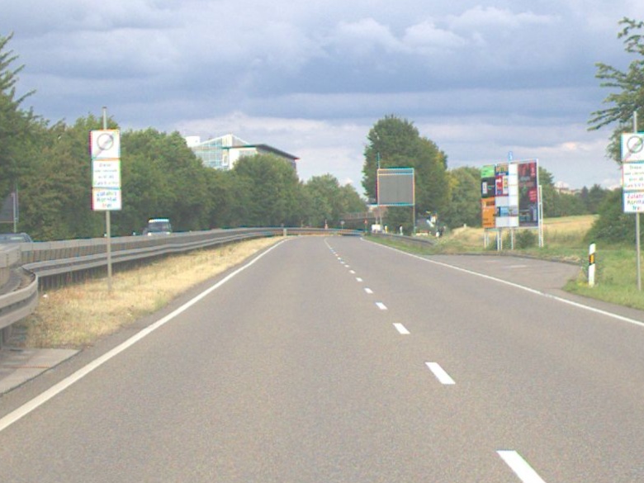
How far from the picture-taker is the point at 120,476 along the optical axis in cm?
1656

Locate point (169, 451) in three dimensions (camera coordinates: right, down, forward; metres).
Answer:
(-0.99, 1.36, 18.51)

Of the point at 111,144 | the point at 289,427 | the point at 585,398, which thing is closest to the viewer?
the point at 289,427

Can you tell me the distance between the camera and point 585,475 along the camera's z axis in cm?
1682

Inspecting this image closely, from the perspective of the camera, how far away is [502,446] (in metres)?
18.9

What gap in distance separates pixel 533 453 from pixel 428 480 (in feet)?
6.87

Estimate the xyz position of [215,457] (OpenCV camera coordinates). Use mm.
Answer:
(-682, 1365, 17992)

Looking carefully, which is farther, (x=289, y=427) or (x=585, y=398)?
(x=585, y=398)

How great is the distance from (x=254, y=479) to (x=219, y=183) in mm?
43804

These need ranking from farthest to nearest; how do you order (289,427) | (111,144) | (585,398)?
(111,144), (585,398), (289,427)

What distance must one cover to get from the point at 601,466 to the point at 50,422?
17.0 ft

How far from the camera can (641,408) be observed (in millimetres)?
22846

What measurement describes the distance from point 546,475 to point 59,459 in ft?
10.4

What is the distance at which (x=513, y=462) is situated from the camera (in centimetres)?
1769

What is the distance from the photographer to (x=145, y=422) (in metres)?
21.0

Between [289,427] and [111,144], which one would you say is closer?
[289,427]

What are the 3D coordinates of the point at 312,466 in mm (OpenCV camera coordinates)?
(-56, 1375, 17367)

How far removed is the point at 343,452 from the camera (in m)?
18.6

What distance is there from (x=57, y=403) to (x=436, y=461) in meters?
6.24

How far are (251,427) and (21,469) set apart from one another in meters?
3.57

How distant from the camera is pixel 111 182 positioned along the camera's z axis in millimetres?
59881

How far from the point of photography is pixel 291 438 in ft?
64.2
